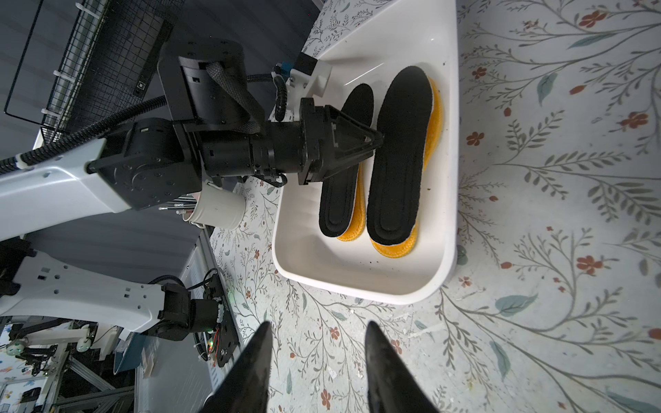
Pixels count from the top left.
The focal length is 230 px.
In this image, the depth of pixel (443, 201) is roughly 261 millimetres.
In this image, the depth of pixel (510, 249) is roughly 214 millimetres.
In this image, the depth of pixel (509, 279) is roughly 209 millimetres.
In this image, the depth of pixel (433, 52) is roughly 315 millimetres.
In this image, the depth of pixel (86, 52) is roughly 439 millimetres.
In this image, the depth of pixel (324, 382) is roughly 309 millimetres.
